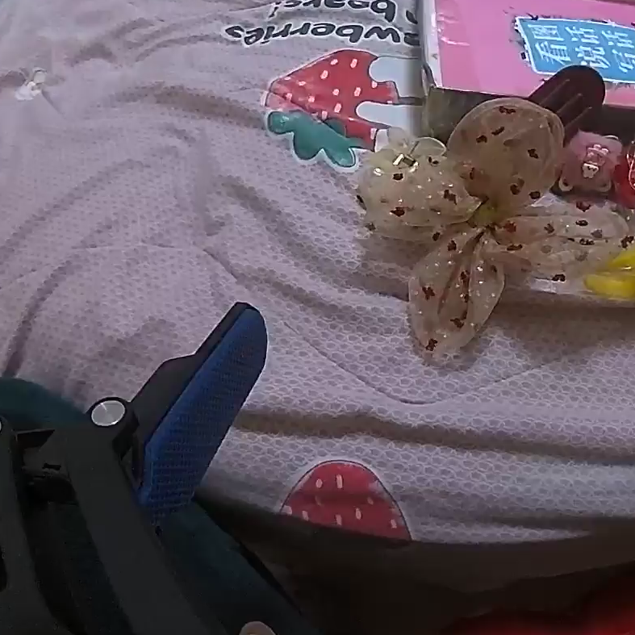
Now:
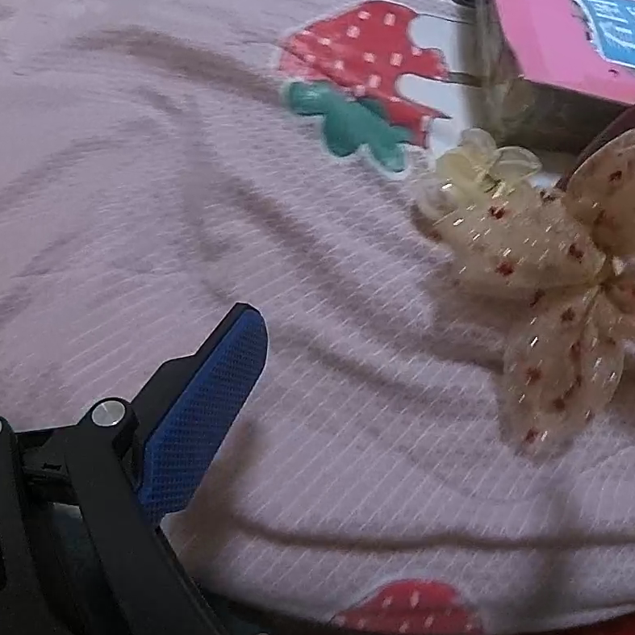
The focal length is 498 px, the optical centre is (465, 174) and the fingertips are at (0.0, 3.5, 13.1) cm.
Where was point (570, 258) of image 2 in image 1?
[446, 201]
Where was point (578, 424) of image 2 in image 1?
[469, 336]
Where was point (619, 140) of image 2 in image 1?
[477, 114]
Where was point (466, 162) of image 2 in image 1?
[392, 152]
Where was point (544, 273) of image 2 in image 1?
[428, 213]
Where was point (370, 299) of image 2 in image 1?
[316, 248]
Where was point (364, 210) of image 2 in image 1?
[319, 193]
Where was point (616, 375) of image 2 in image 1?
[496, 294]
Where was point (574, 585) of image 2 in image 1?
[483, 487]
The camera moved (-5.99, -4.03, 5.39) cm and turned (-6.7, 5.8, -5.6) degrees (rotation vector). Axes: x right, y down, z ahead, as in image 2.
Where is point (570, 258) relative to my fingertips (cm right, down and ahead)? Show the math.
Match in image 1: (446, 201)
Lens distortion: small
With the camera's turn undone = (446, 201) rotated by (6.7, -5.8, 5.6) degrees = (395, 138)
Parallax in x = 395 - 570 = -175 px
Pixels from centre = 395 - 465 = -70 px
Depth = (focal length × move right - pixels from centre × move ahead) / parallax = (498 × (-5.99) - (-70) × 5.39) / (-175) = (-2983.02 - (-377.3)) / (-175) = -2605.72 / (-175) = 14.9 cm
Right of the camera = (x - centre x) × depth / focal length = (570 - 465) × 14.9 / 498 = 3.1 cm
Down from the camera = (y - centre y) × depth / focal length = (258 - 174) × 14.9 / 498 = 2.5 cm
From the fingertips = (right, down, depth) - fingertips = (3.1, 2.5, 14.9) - (0.0, 3.5, 13.1) = (3.1, -1.0, 1.8) cm
Would closing now pinch that exact spot? no
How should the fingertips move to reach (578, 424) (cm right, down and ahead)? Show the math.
Match in image 1: (469, 336)
Lens distortion: too large to triangulate
Estimated depth ≈ 14.7 cm
Right of the camera ≈ 3.7 cm
Down from the camera ≈ 8.3 cm
From the fingertips = (right, down, depth) - fingertips = (3.7, 8.3, 14.7) - (0.0, 3.5, 13.1) = (3.7, 4.8, 1.6) cm
Would closing now pinch that exact spot? no
